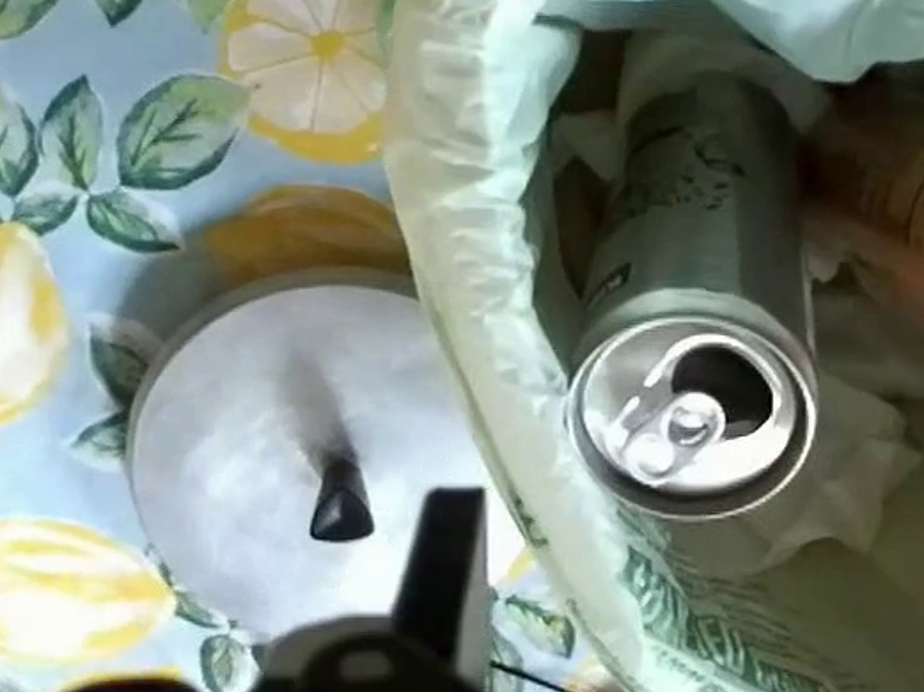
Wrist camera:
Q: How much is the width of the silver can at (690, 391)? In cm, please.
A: 5.0 centimetres
